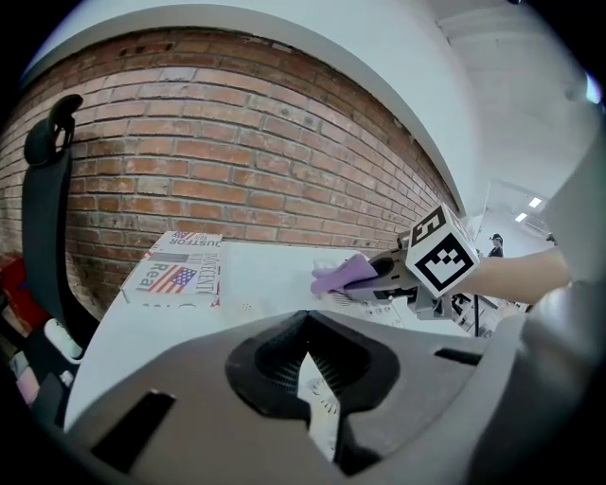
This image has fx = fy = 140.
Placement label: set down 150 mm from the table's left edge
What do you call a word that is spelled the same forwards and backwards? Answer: It is called a palindrome.
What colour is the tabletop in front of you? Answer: White.
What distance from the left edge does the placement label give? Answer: 150 mm
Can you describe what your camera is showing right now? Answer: I see a white table against a brick wall, with a hand-held gripper on the right holding something purple and a printed item with an American flag on the left.
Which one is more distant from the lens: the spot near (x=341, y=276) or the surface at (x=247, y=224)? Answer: surface at (x=247, y=224)
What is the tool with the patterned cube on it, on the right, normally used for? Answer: It is a gripper, used for grasping and holding objects.
